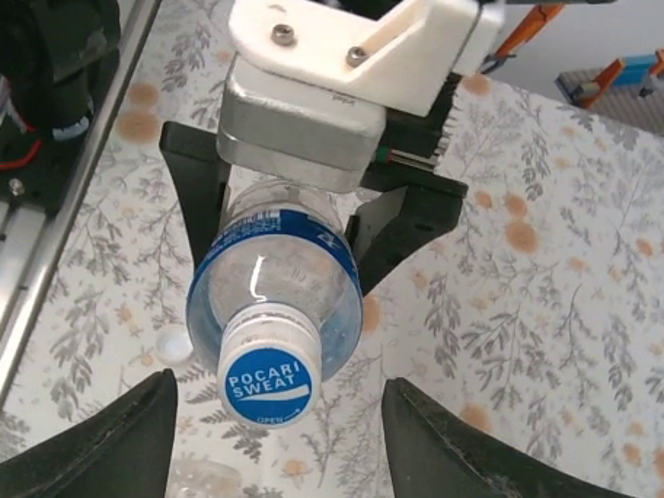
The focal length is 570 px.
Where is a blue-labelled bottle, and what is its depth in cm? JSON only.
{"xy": [275, 284], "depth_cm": 18.3}
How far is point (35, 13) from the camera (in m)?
0.374
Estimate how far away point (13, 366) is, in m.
0.423
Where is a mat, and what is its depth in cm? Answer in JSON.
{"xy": [574, 261], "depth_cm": 60.9}
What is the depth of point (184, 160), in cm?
20.4
